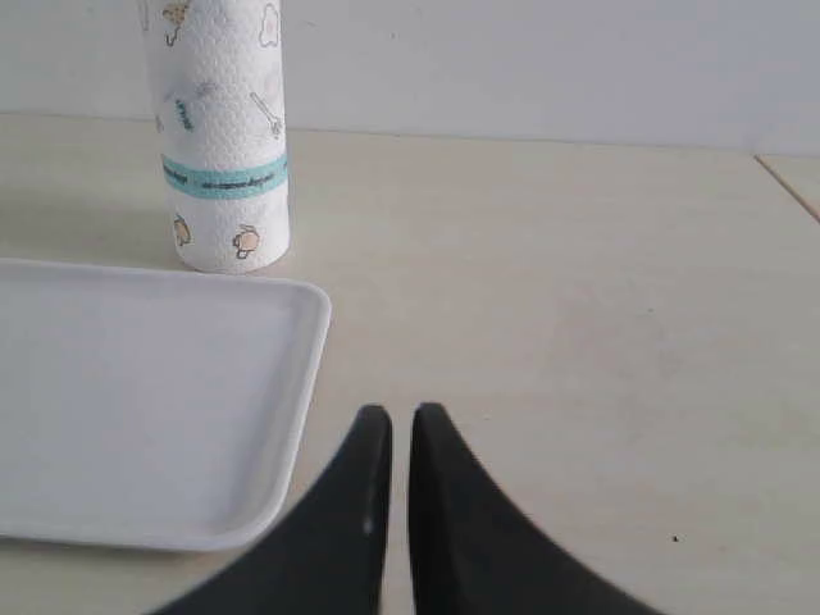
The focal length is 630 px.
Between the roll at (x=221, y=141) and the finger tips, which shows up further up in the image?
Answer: the roll at (x=221, y=141)
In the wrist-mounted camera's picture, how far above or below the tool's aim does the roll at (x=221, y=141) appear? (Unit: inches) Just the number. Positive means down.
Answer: -0.6
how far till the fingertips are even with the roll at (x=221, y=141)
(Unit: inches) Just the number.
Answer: 11.8
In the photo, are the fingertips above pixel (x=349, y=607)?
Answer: yes
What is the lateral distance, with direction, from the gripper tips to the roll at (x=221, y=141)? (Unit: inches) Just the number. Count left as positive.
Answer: 4.4
